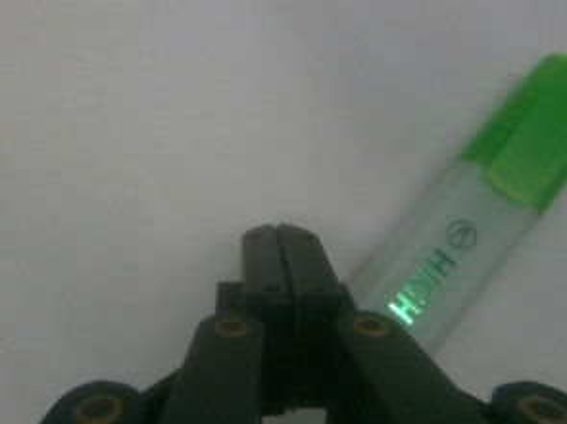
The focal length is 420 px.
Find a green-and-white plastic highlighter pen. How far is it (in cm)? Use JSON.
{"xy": [429, 271], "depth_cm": 11.4}
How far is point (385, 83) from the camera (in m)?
0.12
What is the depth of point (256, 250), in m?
0.09
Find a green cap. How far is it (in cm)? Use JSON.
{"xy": [539, 137], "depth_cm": 11.1}
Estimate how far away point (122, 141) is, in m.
0.12
